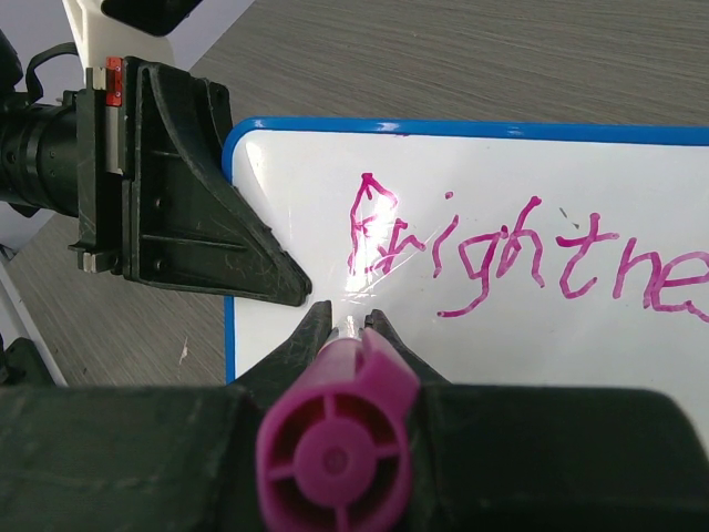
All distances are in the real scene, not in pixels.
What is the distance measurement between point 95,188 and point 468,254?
160mm

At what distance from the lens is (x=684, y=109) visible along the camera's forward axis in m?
0.298

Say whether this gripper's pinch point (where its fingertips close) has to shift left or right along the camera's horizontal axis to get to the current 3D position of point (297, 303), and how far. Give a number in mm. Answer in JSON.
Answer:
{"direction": "left", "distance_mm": 24}

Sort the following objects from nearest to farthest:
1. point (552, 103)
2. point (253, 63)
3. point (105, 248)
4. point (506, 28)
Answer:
point (105, 248), point (552, 103), point (506, 28), point (253, 63)

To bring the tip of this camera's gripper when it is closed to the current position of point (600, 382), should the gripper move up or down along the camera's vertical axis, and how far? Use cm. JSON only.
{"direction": "down", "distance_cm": 2.6}

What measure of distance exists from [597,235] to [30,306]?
1.778ft

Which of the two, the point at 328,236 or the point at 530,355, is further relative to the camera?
the point at 328,236

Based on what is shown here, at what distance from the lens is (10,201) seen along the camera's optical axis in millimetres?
213

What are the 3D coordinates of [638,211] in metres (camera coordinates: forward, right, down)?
(0.148, 0.097, -0.019)

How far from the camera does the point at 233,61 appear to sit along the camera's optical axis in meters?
0.534

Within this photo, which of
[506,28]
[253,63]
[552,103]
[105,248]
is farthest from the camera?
[253,63]

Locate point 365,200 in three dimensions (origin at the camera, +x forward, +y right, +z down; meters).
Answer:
(0.187, 0.004, -0.028)

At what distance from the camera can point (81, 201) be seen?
0.187 meters

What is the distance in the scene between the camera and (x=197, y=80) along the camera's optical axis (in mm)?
207

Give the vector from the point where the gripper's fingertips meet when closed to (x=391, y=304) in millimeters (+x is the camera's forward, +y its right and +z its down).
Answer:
(42, 18, -1)

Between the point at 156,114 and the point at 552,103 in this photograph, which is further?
the point at 552,103

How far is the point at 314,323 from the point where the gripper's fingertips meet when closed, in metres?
0.028

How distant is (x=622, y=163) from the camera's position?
148 millimetres

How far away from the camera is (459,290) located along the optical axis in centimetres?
17.8

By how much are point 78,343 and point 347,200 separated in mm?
360

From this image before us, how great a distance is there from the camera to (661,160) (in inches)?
5.62

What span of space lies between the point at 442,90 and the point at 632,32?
152 mm

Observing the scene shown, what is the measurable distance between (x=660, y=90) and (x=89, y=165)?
1.207ft

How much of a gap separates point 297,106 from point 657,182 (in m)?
0.372

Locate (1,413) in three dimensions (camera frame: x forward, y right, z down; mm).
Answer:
(33, -27, 11)

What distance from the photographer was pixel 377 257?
0.190 metres

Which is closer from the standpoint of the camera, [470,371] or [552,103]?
[470,371]
